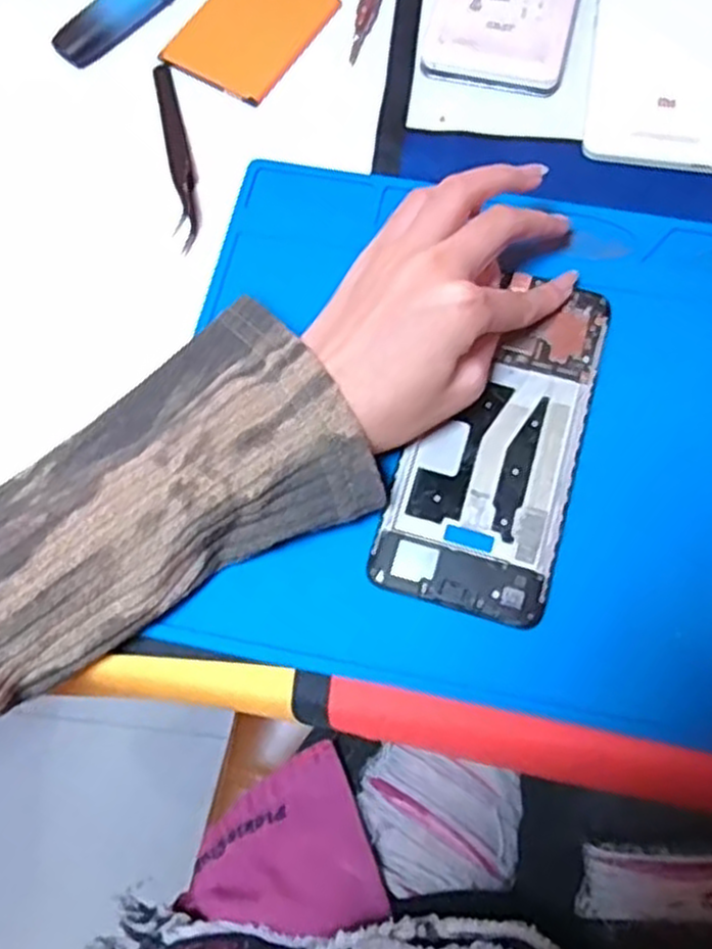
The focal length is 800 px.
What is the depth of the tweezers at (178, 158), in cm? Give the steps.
Edges: (164, 63), (192, 244)
Real size across the line of sight ≈ 9.1 cm
Size in the image = √((192 - 164)² + (244 - 63)²) = 183 px
Depth = focal length · real size / size in the image = 800 · 9.1 / 183 = 39.8 cm
